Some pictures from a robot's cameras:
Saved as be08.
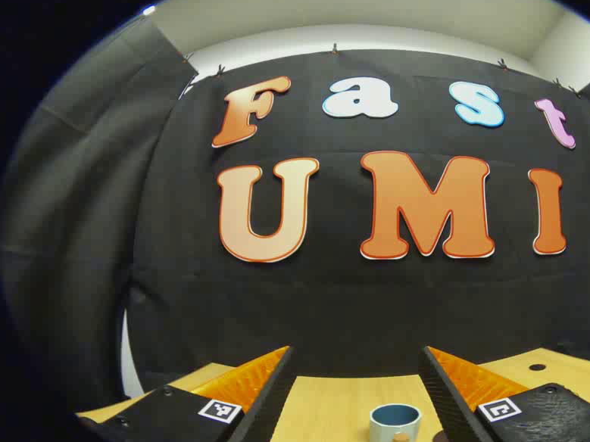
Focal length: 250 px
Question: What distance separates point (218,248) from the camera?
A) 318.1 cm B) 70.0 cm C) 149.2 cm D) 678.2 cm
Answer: B)

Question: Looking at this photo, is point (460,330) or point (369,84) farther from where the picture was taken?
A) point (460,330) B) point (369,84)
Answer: B)

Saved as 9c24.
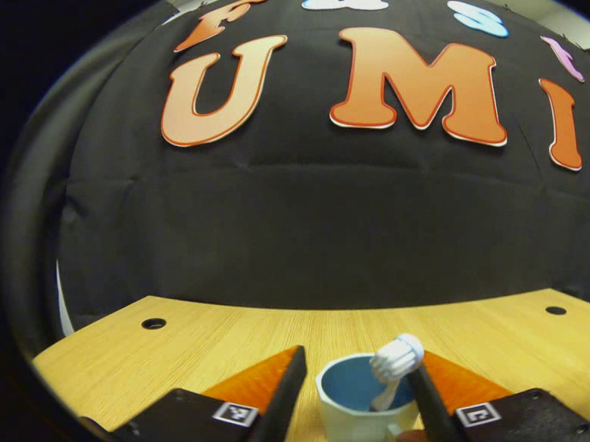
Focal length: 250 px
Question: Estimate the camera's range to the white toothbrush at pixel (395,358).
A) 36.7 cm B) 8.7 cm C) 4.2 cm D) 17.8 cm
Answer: B)

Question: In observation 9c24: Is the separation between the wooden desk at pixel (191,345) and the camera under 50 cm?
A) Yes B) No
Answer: A)

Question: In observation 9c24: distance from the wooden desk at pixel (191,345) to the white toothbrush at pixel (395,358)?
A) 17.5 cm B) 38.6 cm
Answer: B)

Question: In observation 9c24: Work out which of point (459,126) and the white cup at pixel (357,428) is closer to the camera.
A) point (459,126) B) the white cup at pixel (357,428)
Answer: B)

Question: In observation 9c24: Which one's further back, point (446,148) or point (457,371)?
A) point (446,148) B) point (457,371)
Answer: A)

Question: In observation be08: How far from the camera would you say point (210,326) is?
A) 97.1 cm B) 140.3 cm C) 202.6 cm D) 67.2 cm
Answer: D)

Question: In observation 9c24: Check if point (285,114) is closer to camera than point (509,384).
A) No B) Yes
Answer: A)

